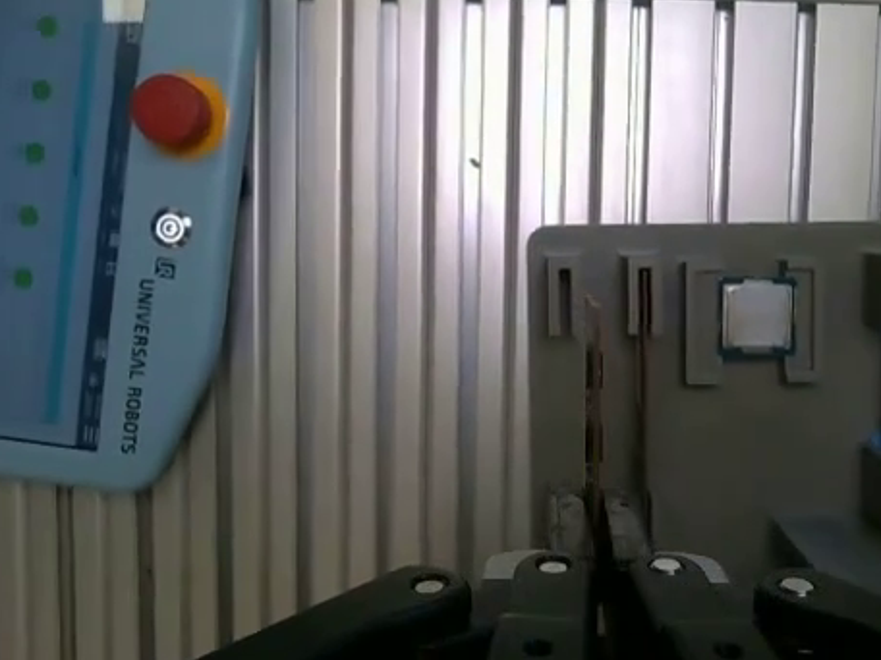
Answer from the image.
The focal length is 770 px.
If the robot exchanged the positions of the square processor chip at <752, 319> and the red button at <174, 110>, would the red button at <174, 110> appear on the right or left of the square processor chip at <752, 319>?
right
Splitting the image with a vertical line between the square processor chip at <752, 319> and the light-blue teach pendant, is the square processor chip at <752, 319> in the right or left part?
right
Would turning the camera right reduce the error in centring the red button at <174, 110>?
no
